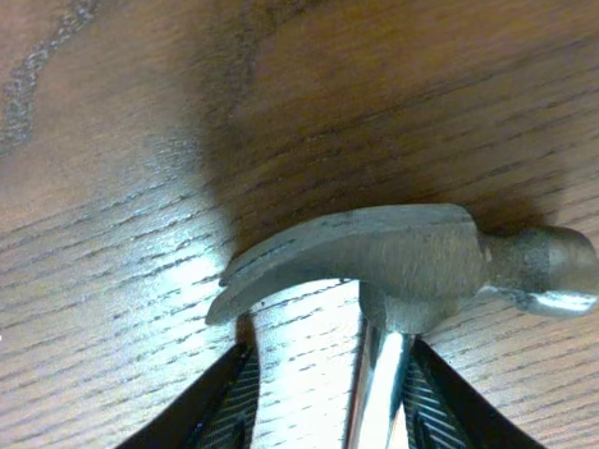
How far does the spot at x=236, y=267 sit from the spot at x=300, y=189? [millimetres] My estimate is 20 millimeters.
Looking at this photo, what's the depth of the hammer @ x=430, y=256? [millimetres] The camera is 66 millimeters from the hammer @ x=430, y=256.
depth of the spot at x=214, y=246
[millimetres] 84 millimeters or so.
